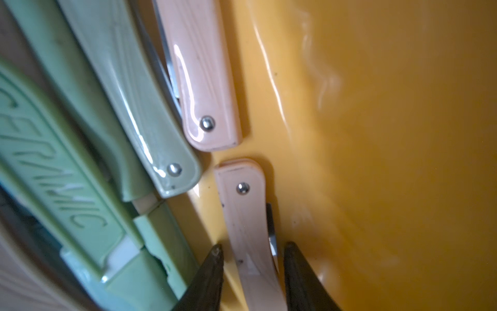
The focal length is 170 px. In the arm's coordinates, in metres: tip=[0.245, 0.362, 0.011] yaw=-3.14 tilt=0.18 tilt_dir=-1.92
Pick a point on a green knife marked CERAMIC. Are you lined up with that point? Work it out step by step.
Green knife marked CERAMIC: pixel (101, 22)
Going straight down, the gripper lands at: (250, 254)
Offset right in the picture ≈ -0.047 m
Offset up in the picture ≈ 0.096 m
Picture right, in the arm's axes = (cos(yaw), sin(yaw)) = (cos(-3.14), sin(-3.14)) = (-1.000, -0.002)
Picture up, in the arm's axes = (-sin(yaw), cos(yaw)) = (0.002, -1.000)
Move = offset right × picture right + offset up × picture up = -0.047 × (-1.000, -0.002) + 0.096 × (0.002, -1.000) = (0.047, -0.096) m
Goal = tip + move = (0.245, 0.362) + (0.047, -0.096) = (0.292, 0.266) m
Distance to move = √(0.047² + (-0.096)²) = 0.107 m
Lined up (within 0.02 m)? 0.107 ≥ 0.02, so no
